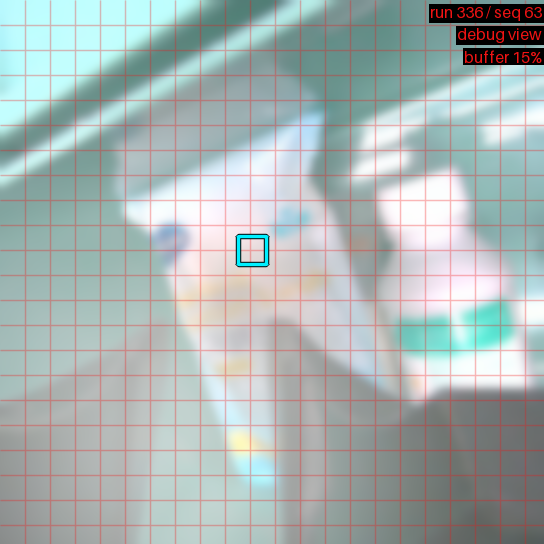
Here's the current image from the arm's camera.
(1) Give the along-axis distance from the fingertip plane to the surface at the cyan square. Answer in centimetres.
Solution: Close to 2.8 centimetres.
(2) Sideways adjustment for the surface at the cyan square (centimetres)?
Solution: Probably 1.3 centimetres to the right.
